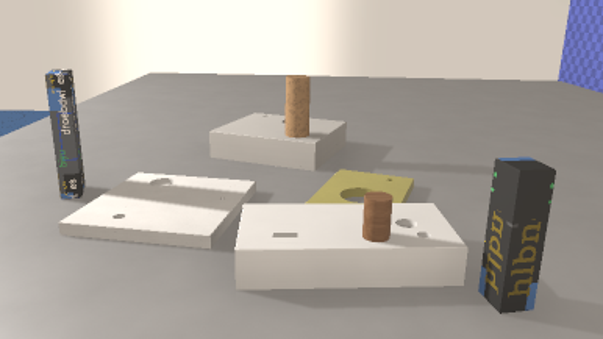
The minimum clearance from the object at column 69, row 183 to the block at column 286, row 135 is 15.0 centimetres.
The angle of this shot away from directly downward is 72 deg.
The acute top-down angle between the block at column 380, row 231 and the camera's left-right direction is 2 deg.
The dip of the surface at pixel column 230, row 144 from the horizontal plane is 90 deg.
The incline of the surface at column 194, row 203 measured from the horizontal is 0 deg.
